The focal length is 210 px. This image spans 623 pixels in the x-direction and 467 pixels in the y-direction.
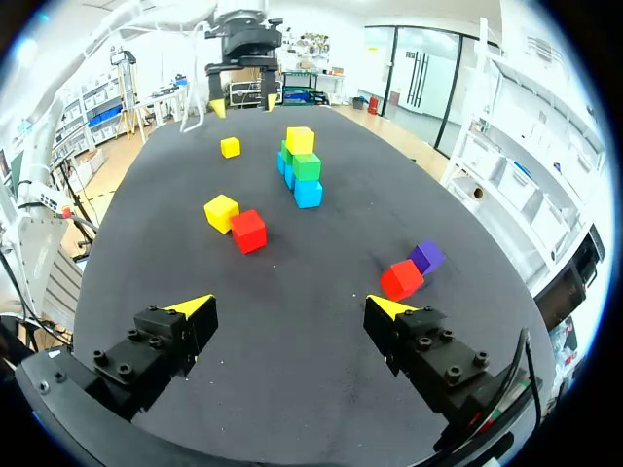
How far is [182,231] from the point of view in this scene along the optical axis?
23.2 centimetres

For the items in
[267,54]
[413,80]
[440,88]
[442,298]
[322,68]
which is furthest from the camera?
[322,68]

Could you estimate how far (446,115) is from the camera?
7.204 feet

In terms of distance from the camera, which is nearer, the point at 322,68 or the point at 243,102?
the point at 243,102

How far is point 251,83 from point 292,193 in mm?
3286

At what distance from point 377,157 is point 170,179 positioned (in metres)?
0.424

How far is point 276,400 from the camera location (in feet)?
0.381

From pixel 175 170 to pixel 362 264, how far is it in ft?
1.185

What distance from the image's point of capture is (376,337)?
0.087 metres

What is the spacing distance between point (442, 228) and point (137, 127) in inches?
184.34

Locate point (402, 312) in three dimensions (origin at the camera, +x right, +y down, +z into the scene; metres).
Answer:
(0.046, 0.038, 0.077)

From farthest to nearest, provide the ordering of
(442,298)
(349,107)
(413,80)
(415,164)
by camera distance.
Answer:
1. (349,107)
2. (413,80)
3. (415,164)
4. (442,298)

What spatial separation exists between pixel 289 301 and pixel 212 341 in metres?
0.080

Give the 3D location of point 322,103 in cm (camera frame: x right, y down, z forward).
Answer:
(47.4, -244.8, 353.5)

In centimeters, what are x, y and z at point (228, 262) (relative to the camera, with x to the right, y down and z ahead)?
(-7.4, 3.7, 20.7)

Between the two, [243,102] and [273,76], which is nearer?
[273,76]

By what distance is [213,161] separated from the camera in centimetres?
35.8

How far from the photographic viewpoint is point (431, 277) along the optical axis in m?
0.204

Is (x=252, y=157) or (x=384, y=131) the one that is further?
(x=384, y=131)

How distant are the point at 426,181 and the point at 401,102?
12.487ft

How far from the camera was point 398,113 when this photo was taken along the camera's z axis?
3153 millimetres

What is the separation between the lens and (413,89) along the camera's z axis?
8.555 ft

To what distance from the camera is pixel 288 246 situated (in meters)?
0.228
